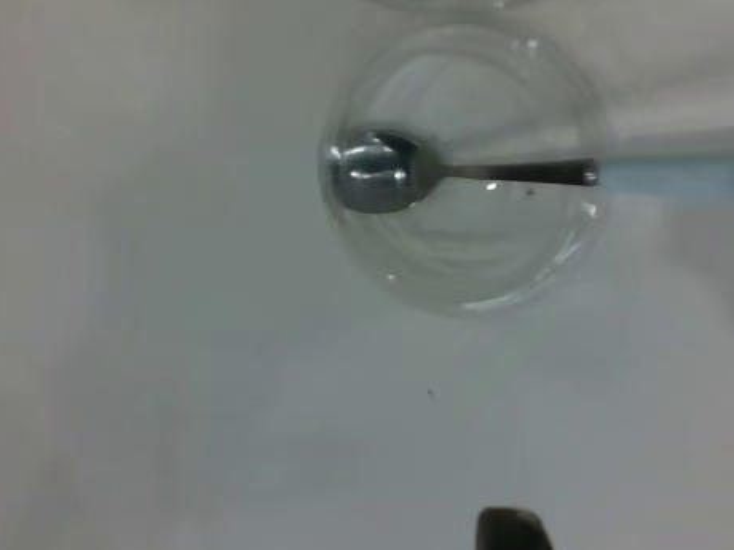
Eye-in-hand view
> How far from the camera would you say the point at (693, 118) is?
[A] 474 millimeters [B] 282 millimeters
B
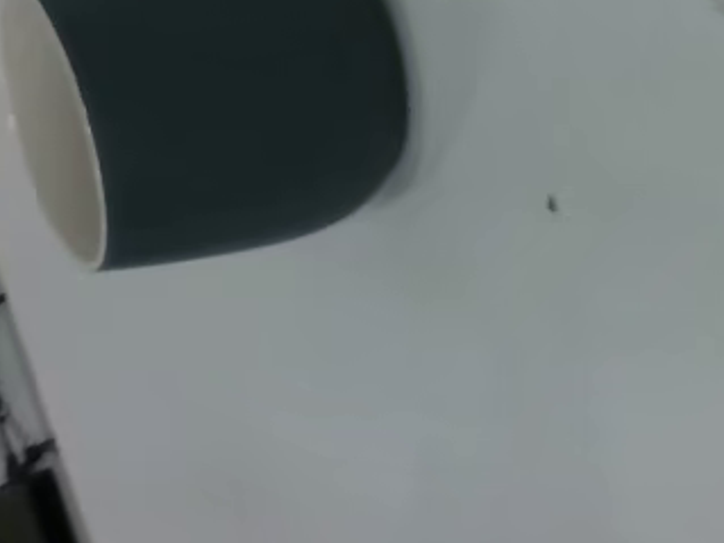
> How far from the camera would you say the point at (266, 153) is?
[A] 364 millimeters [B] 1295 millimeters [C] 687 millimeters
A
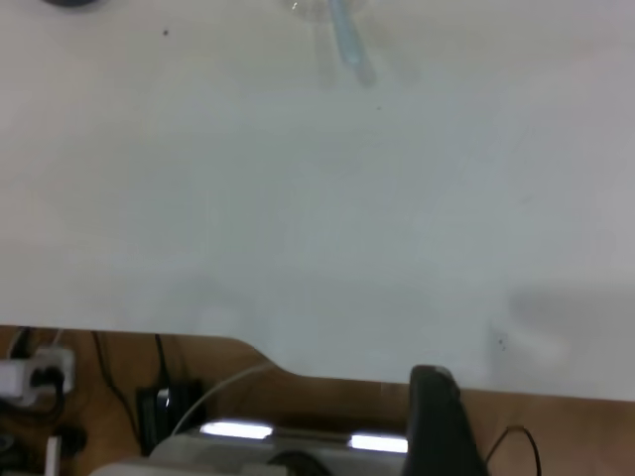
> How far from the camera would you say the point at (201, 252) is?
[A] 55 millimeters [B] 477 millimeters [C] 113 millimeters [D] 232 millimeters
B
